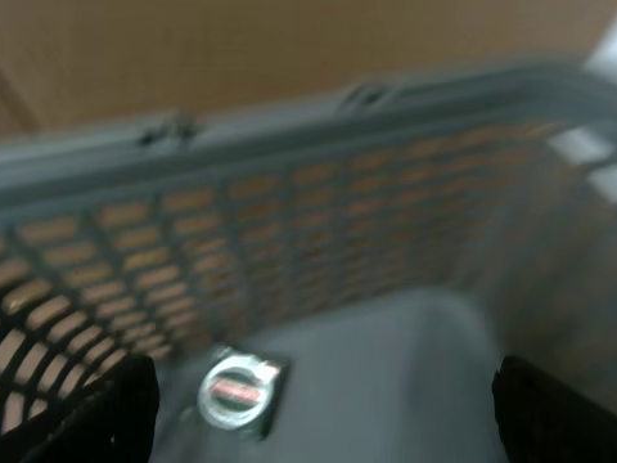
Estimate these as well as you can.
Operator: How much distance separates the camera from the surface at (377, 362)? Report lengths in cm. Just the number.
Robot: 38.8
Operator: From where this photo was taken, how far away is the surface at (514, 329)? Report lengths in cm. Just the number.
Robot: 36.0
Operator: closer one? the surface at (163, 136) / the surface at (292, 291)
Robot: surface at (163, 136)
Operator: Estimate how far from the lens the surface at (568, 188) is. Report lengths in cm. Just the number.
Robot: 27.5
Operator: Which has the lower depth value, the surface at (435, 288) or the surface at (201, 417)?
Robot: surface at (201, 417)
Operator: What's the straight distance from the surface at (435, 288) over to the surface at (201, 417)? Report lengths in cm. Just the number.
Robot: 25.2
